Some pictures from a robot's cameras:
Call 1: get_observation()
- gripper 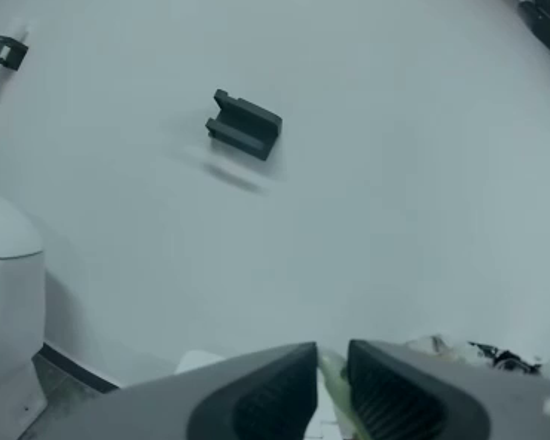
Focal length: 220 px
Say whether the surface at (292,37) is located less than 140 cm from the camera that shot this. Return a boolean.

True

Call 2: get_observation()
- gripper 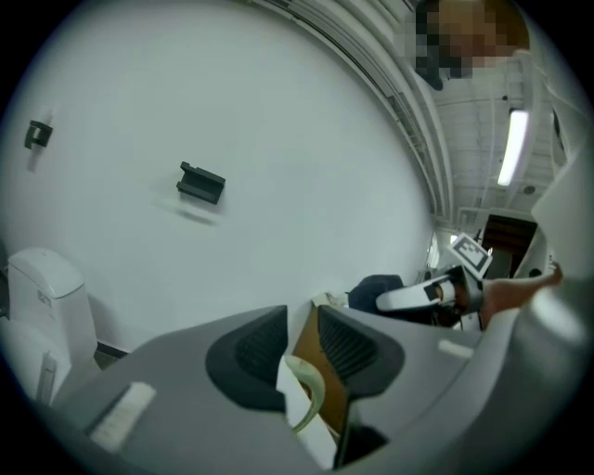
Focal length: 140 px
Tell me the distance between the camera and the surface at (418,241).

Roughly 192.3 cm.

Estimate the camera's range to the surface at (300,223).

Roughly 74.8 cm.

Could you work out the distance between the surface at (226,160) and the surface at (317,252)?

Roughly 68.7 cm.

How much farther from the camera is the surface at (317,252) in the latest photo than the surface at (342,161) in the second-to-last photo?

24.7 cm.

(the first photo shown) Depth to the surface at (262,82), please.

Roughly 58.4 cm.

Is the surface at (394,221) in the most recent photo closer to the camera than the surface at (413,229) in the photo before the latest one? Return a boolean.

False

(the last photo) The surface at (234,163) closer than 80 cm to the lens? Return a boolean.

True

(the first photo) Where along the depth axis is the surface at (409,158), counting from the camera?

Roughly 58.8 cm.

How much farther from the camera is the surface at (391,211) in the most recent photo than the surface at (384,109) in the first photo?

66.7 cm.

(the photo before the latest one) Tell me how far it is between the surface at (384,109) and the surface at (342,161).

Roughly 21.3 cm.

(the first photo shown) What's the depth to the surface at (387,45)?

Roughly 55.5 cm.

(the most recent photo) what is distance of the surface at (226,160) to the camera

Roughly 51.5 cm.

